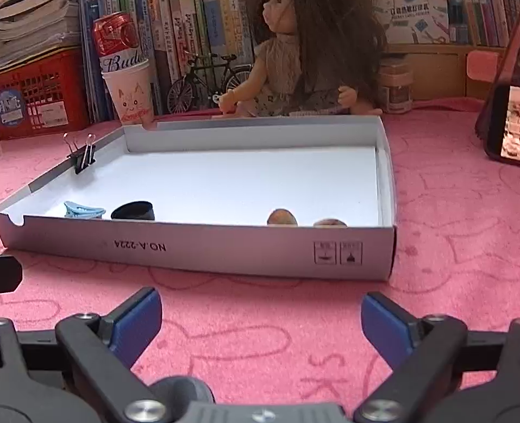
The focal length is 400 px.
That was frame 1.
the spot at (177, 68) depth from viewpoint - 64.3 centimetres
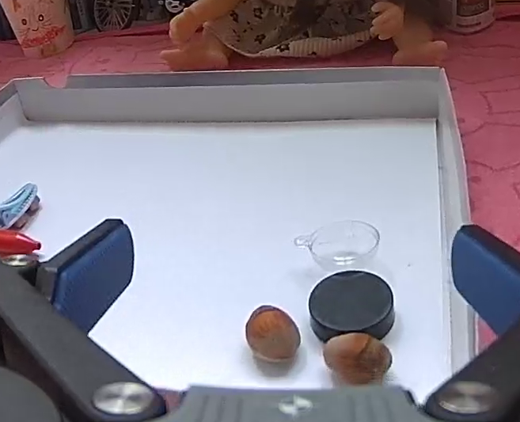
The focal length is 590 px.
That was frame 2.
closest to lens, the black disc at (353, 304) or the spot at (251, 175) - The black disc at (353, 304)
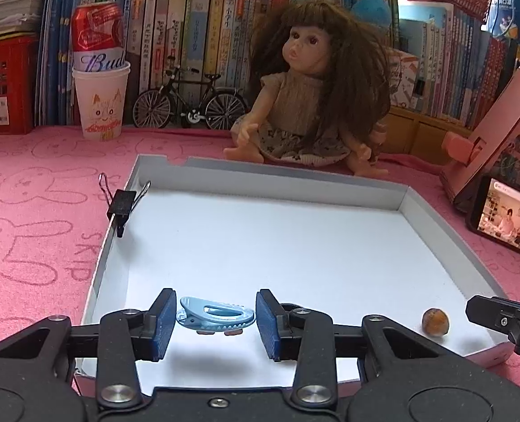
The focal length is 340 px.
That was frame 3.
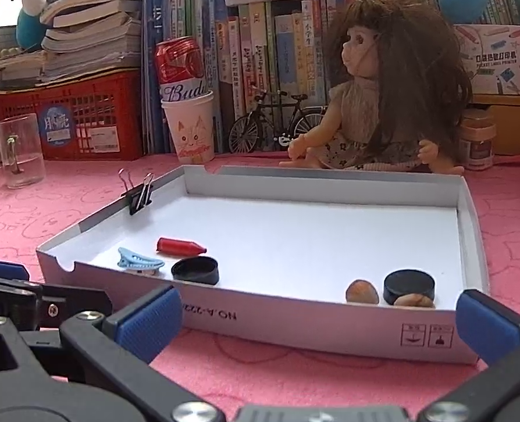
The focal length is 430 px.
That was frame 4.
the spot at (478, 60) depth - 50.4 centimetres
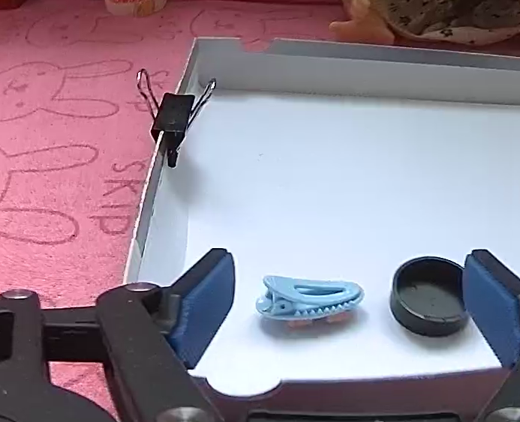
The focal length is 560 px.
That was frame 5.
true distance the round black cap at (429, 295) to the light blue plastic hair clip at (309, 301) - 4.9 centimetres
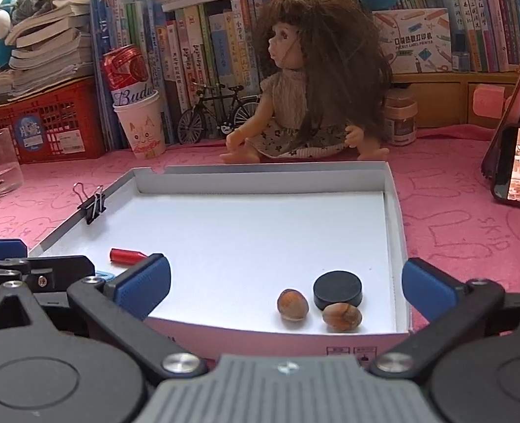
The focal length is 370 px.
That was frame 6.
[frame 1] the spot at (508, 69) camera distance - 33.9 centimetres
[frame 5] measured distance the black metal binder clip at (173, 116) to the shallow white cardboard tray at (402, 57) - 15.8 centimetres
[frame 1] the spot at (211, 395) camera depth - 15.5 centimetres
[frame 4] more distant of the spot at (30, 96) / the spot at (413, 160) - The spot at (30, 96)
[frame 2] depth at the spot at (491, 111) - 34.7 centimetres
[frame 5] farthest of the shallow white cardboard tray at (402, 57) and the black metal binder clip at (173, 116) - The shallow white cardboard tray
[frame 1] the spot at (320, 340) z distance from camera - 19.0 centimetres
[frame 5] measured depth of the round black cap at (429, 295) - 21.2 centimetres
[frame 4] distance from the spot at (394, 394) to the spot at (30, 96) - 81.6 centimetres
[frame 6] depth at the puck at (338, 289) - 24.1 centimetres
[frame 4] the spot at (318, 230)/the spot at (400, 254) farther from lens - The spot at (318, 230)
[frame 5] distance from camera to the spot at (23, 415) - 6.4 centimetres
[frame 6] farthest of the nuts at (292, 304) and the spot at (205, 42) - The spot at (205, 42)
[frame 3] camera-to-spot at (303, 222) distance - 31.4 centimetres
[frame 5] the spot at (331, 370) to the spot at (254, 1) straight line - 37.1 centimetres
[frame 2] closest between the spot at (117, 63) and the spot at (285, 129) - The spot at (285, 129)
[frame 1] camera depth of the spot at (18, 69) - 63.6 centimetres
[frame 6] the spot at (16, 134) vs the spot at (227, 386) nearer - The spot at (227, 386)
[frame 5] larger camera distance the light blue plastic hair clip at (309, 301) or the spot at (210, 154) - The spot at (210, 154)
